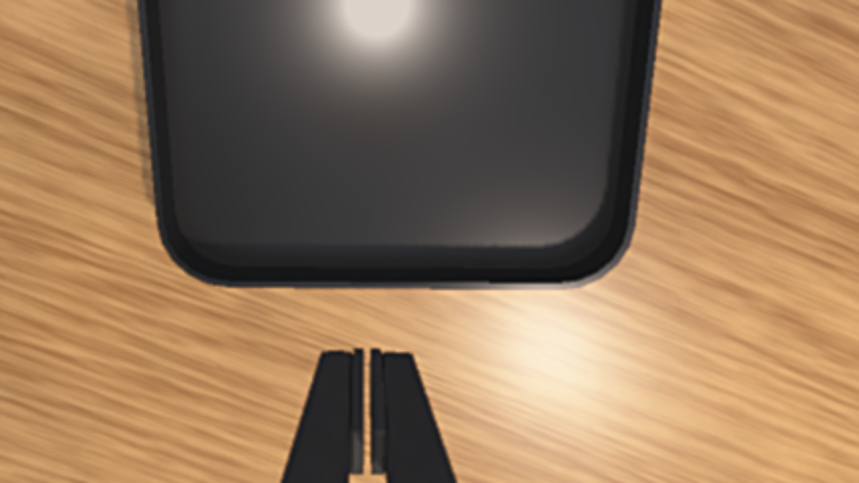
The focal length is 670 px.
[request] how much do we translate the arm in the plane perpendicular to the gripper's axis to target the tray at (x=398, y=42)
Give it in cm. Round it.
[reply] Move the gripper 1 cm to the right and 5 cm up.
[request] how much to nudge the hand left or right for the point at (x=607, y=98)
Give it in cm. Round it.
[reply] Just about 10 cm to the right.
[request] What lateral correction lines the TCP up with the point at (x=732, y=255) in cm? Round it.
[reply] Roughly 16 cm to the right.
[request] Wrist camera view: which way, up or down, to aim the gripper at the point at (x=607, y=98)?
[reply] Camera frame says up.
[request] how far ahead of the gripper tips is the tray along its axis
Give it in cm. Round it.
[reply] About 16 cm, forward only.
